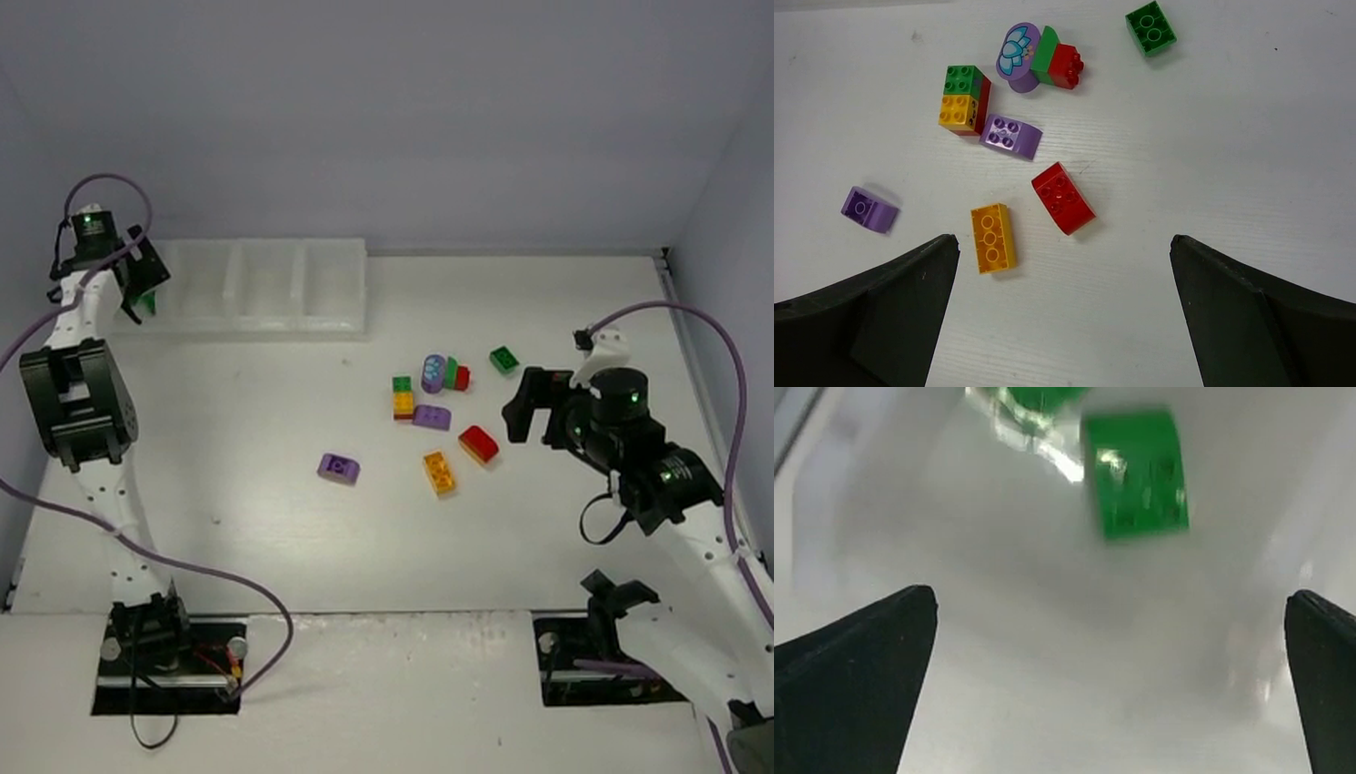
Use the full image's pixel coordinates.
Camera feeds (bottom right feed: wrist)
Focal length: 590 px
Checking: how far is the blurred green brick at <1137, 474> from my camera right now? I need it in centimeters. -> 20.7
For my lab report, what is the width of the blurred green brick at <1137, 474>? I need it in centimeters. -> 3.9
